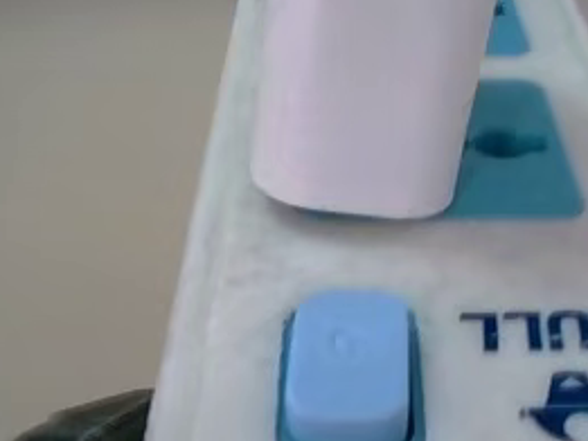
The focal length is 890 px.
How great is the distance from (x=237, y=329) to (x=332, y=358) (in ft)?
0.038

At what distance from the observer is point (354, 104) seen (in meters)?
0.086

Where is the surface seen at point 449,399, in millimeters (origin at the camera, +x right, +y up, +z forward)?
(14, -16, 76)

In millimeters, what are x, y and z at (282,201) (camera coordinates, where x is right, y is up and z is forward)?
(-1, 2, 99)

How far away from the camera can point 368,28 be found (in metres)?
0.082

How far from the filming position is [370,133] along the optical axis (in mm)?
88

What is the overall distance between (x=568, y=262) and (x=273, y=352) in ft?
0.104

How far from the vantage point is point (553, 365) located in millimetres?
78

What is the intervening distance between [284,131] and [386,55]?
0.043ft

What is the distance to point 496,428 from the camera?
7.3 centimetres

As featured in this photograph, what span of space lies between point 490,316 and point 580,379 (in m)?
0.011

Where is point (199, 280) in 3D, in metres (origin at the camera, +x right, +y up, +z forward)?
(-0.009, -0.006, 0.090)

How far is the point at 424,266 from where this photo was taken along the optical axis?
0.089m

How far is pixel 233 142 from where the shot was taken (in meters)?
0.109

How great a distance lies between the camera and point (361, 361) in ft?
0.250

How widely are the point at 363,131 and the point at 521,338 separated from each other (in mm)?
25

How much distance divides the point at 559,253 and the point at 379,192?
0.020m

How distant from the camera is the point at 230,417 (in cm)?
7.5
